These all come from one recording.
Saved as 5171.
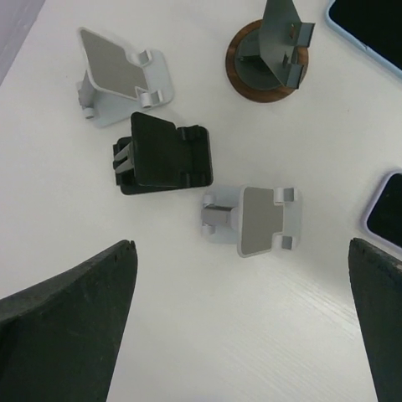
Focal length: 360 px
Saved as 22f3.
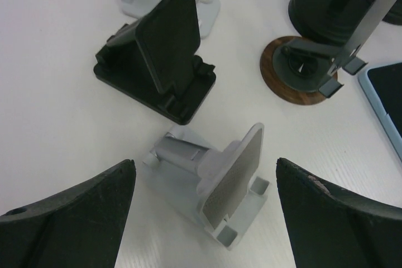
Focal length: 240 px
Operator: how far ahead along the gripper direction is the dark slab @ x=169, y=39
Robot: 90 mm
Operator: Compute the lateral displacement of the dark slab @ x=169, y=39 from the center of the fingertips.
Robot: 27 mm left
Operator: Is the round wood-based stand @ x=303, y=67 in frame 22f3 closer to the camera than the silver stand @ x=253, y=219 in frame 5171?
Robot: yes
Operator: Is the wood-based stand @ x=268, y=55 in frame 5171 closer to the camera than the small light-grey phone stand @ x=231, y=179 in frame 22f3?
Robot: no
